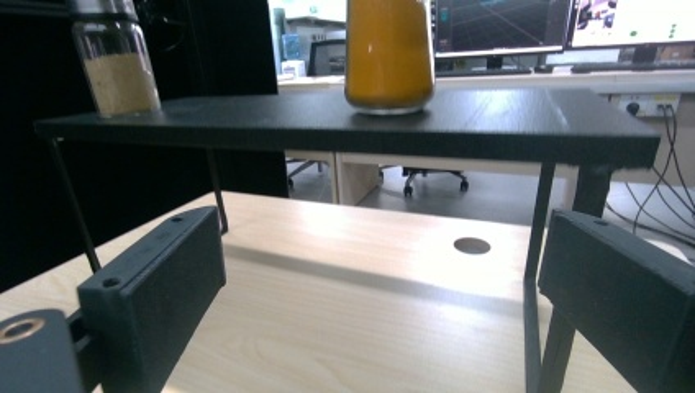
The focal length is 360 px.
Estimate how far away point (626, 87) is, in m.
1.28
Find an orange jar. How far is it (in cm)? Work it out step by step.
Position in the image: (389, 69)
Edges: (346, 57), (431, 57)
Apparent size = 431 − 346 = 85 px
Real size ≈ 5.8 cm
Distance from the camera = focal length × real size ÷ apparent size = 360 × 5.8 ÷ 85 = 24.6 cm
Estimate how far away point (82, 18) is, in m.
0.31
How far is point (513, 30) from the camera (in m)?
1.68
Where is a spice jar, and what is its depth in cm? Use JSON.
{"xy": [107, 31], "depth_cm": 31.3}
